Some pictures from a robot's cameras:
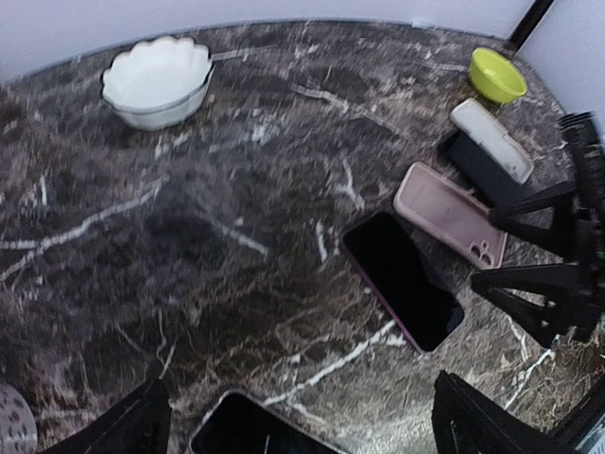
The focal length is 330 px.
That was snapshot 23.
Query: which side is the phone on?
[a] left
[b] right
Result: b
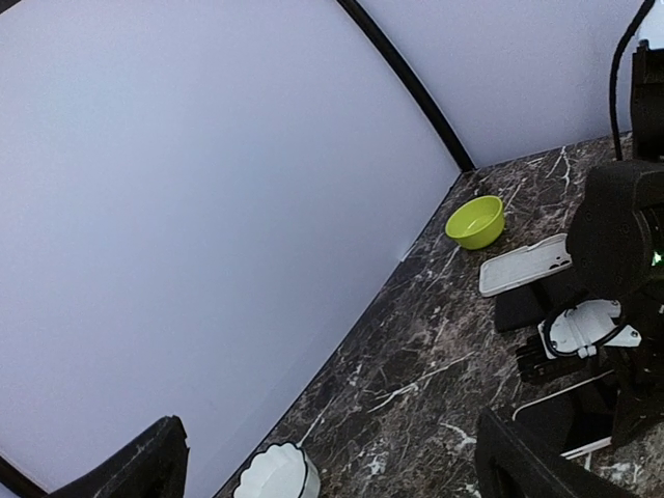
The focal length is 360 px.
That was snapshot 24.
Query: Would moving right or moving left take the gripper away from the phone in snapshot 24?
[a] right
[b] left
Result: b
